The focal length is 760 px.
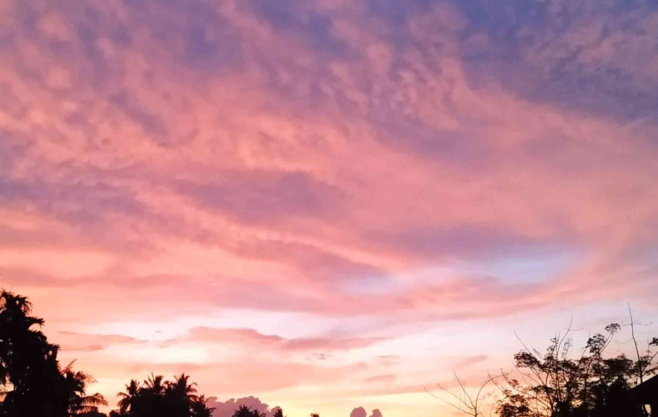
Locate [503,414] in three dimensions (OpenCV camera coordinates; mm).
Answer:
(5546, 6526, 23813)

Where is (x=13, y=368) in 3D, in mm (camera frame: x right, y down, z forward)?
(-15436, 7816, 36846)

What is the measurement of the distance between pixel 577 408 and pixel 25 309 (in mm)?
27909

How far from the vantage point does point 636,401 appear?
19.9 meters

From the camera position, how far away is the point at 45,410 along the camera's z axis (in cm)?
3964

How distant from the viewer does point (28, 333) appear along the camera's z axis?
38109 mm

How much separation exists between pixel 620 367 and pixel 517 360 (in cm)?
343

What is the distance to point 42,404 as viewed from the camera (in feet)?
129

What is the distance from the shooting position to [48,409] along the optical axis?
132ft

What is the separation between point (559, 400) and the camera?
74.9 ft

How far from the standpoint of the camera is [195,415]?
63.0 metres

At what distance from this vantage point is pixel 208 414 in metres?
64.9

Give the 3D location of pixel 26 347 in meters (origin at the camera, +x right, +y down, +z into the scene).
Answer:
(-15.22, 7.01, 37.96)

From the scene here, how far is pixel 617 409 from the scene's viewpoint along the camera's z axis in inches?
780
